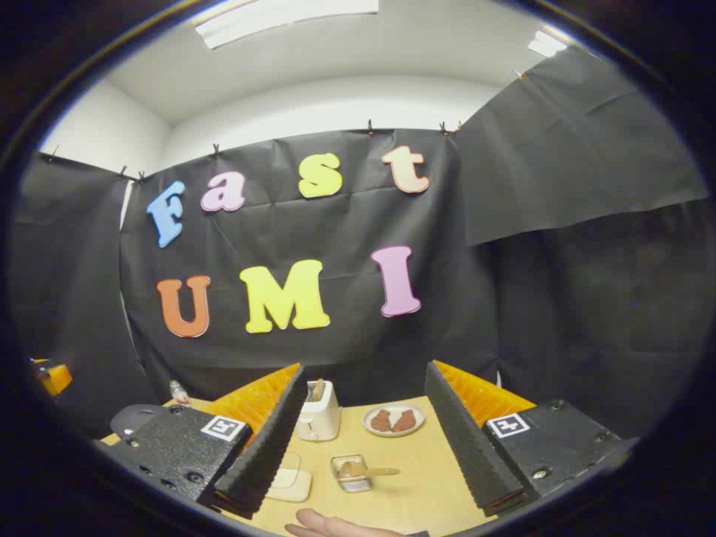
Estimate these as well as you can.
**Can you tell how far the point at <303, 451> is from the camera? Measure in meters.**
0.477 meters

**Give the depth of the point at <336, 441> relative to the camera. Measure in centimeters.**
53.0 centimeters

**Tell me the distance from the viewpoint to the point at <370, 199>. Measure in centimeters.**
96.0 centimeters

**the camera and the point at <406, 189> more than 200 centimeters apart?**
no

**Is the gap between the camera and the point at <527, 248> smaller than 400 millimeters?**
no

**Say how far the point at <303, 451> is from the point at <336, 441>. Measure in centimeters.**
10.7 centimeters

